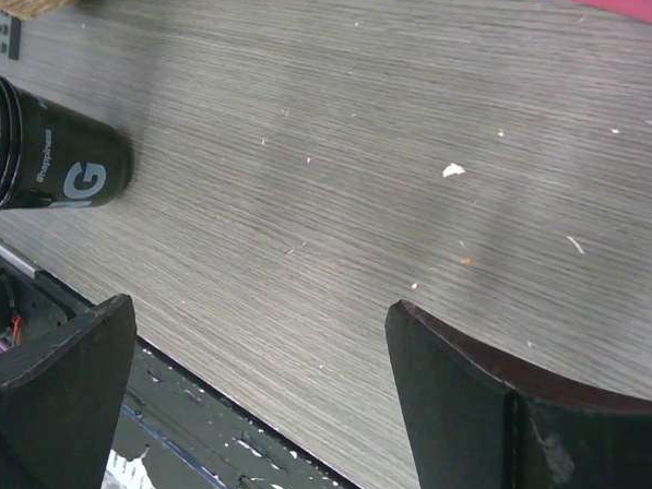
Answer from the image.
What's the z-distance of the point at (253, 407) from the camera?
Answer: It's roughly 0.314 metres from the lens.
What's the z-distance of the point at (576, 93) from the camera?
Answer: It's roughly 0.223 metres from the lens.
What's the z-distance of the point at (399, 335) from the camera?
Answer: It's roughly 0.140 metres from the lens.
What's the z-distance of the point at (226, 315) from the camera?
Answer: It's roughly 0.318 metres from the lens.
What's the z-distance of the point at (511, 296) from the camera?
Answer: It's roughly 0.240 metres from the lens.
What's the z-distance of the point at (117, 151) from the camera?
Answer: It's roughly 0.331 metres from the lens.
